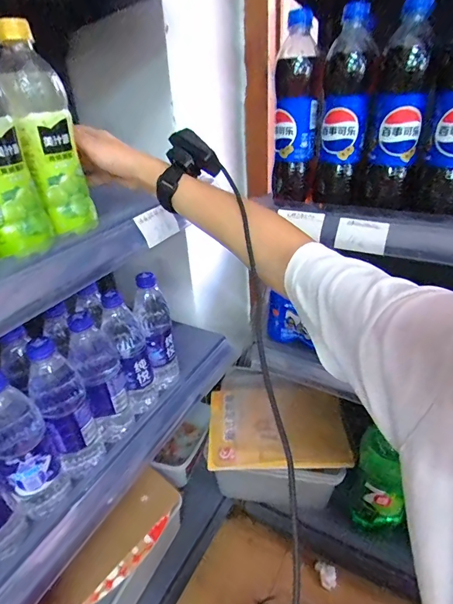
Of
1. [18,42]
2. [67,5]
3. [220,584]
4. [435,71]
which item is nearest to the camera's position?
[18,42]

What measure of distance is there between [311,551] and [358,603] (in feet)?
0.429

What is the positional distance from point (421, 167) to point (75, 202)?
0.412 m

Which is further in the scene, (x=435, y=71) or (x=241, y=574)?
(x=241, y=574)

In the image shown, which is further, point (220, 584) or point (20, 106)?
point (220, 584)

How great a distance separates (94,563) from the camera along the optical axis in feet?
2.364

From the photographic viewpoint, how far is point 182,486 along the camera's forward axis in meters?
0.877

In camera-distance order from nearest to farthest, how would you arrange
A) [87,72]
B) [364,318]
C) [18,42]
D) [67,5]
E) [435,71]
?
[364,318]
[18,42]
[435,71]
[67,5]
[87,72]

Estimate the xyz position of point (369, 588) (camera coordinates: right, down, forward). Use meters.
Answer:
(0.319, 0.637, 0.813)

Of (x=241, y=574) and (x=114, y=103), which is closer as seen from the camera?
(x=114, y=103)

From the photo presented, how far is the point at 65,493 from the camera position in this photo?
1.700ft

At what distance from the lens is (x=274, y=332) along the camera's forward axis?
0.670m

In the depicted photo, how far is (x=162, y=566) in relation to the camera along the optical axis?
81.2 centimetres

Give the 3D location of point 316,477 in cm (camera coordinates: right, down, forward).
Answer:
(18.3, 35.5, 73.9)

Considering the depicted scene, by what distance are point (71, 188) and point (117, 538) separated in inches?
27.20

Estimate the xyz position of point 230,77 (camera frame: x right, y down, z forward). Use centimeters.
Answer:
(0.8, -51.6, 82.4)

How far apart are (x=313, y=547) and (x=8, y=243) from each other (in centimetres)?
90.6

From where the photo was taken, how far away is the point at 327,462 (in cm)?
74.6

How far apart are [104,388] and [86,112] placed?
0.573 metres

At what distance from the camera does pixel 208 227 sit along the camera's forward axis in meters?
0.423

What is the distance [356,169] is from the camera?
0.477 m

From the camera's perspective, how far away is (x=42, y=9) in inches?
23.99

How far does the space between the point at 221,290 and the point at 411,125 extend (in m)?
0.581
